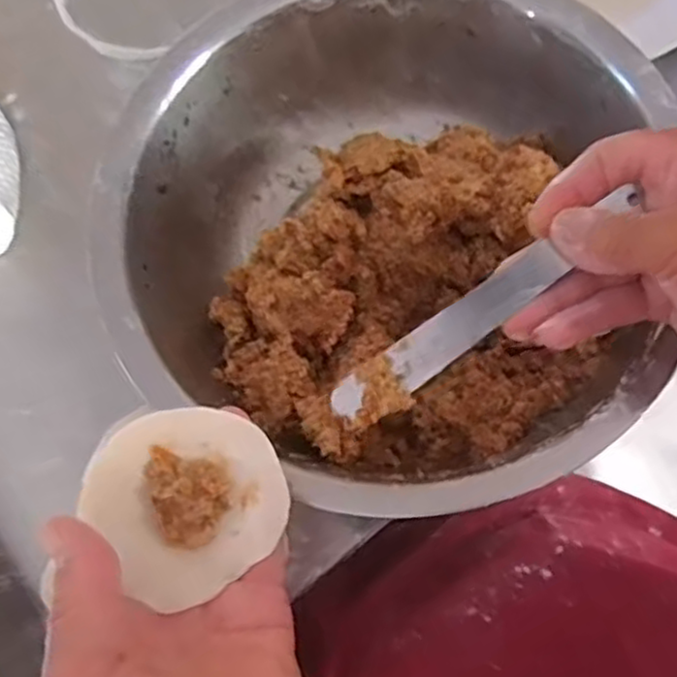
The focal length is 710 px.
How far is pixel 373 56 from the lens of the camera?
0.424 m

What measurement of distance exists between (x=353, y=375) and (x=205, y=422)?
64 millimetres

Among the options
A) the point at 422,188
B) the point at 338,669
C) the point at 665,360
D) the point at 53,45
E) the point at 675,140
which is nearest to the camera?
the point at 675,140

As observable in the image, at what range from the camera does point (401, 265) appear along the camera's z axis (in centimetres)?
38.3

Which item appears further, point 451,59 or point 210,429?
point 451,59

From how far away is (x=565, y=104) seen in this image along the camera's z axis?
1.291ft

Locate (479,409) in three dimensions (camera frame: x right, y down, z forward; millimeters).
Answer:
(71, 36, 348)

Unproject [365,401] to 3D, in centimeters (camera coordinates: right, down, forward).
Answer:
(1.2, 2.7, 30.3)

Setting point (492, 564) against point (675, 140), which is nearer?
point (675, 140)

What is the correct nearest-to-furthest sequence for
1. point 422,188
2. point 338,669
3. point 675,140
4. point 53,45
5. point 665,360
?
1. point 675,140
2. point 665,360
3. point 422,188
4. point 338,669
5. point 53,45

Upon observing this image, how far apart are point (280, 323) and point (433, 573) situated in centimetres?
18.3

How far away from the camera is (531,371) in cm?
36.3

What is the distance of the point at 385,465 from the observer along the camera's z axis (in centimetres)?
35.0

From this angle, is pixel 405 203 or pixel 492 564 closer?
pixel 405 203

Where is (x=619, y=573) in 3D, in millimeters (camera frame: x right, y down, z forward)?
(158, 133, 372)

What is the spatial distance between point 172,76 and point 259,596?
260 millimetres

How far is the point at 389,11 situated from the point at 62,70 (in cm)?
22.3

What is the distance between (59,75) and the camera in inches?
19.74

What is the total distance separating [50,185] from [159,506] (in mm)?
267

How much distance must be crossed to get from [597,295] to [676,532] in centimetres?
25.5

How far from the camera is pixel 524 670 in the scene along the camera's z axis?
0.343 meters

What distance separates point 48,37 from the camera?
51.3 centimetres

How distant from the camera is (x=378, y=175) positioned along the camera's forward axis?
0.366 metres
